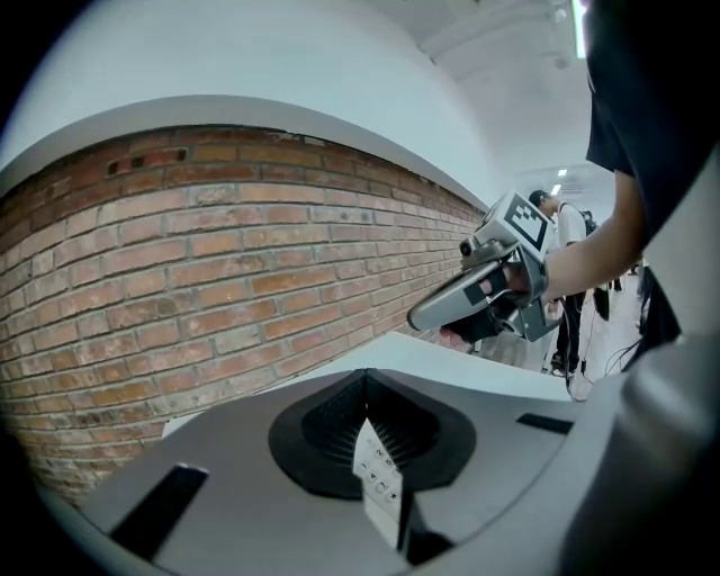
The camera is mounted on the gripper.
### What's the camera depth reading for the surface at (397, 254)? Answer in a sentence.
I'd estimate 68.1 cm.

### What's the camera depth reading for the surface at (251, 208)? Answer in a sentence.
I'd estimate 34.9 cm.

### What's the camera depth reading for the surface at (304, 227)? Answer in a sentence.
I'd estimate 43.8 cm.

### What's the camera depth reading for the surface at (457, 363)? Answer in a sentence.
I'd estimate 42.2 cm.

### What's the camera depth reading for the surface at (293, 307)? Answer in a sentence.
I'd estimate 43.2 cm.

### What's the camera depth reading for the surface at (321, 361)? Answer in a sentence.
I'd estimate 49.0 cm.

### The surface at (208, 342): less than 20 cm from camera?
no

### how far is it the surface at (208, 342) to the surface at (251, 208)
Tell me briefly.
Around 33.3 cm, point to point.

